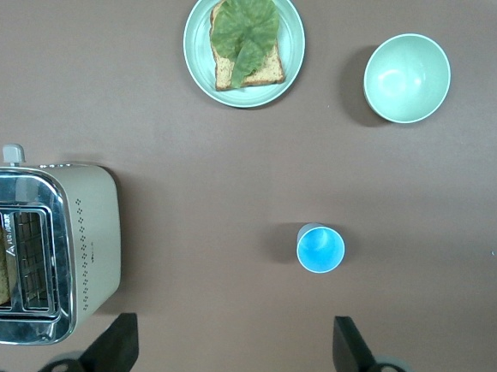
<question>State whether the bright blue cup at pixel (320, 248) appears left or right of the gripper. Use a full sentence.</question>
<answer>Measured against the claw, the bright blue cup at pixel (320, 248) lies right.</answer>
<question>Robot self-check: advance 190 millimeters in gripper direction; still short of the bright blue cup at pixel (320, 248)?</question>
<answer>yes</answer>
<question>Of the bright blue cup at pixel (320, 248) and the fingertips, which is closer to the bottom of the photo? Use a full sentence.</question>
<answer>The fingertips are closer to the bottom edge than the bright blue cup at pixel (320, 248).</answer>
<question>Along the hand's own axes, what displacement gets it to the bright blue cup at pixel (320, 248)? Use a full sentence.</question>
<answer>The TCP reaches the bright blue cup at pixel (320, 248) after a tool-frame translation of 123 millimeters to the right, 46 millimeters down and 428 millimeters forward.</answer>
